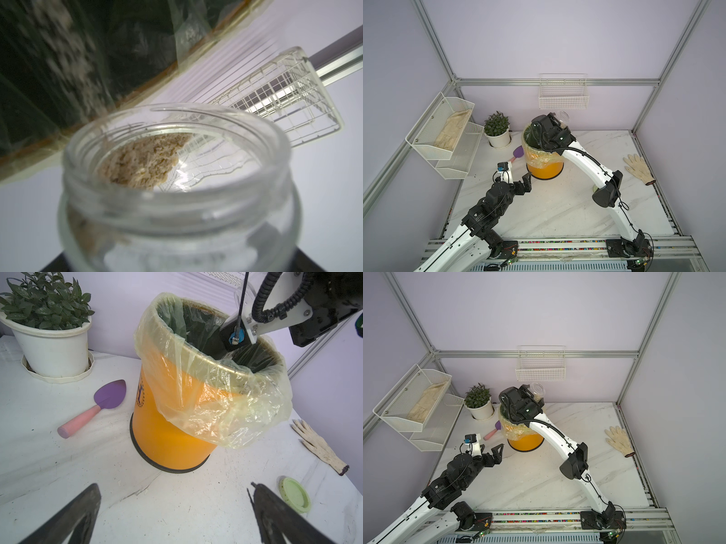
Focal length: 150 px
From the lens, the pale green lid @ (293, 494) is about 16.4 inches away.
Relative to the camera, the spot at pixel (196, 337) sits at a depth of 13.6 inches.
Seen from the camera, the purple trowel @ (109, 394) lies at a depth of 16.4 inches.
